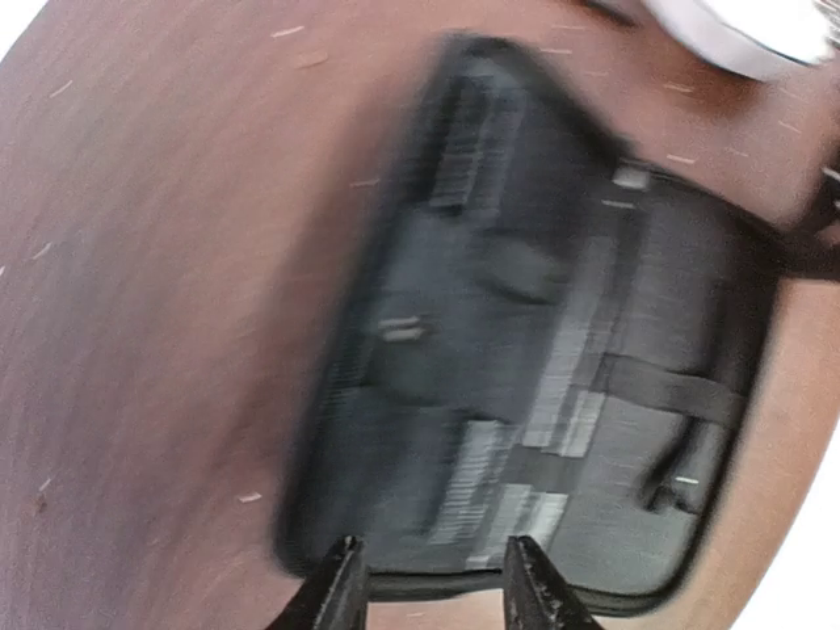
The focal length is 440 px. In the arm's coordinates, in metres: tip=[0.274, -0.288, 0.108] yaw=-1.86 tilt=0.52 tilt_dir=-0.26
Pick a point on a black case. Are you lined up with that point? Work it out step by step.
Black case: at (541, 364)
Going straight down, the gripper lands at: (438, 472)
Error right in the picture ~ 0.045 m
Error up in the picture ~ 0.047 m
Picture right, in the arm's axes = (cos(yaw), sin(yaw)) = (cos(-1.86), sin(-1.86)) = (-0.285, -0.958)
Picture up, in the arm's axes = (-sin(yaw), cos(yaw)) = (0.958, -0.285)
Move = error right * picture right + error up * picture up = 0.045 * (-0.285, -0.958) + 0.047 * (0.958, -0.285) = (0.032, -0.057) m
New position = tip + move = (0.274, -0.288) + (0.032, -0.057) = (0.306, -0.345) m
Distance to move = sqrt(0.032**2 + (-0.057)**2) = 0.065 m
Lined up (within 0.02 m)? 0.065 >= 0.02, so no
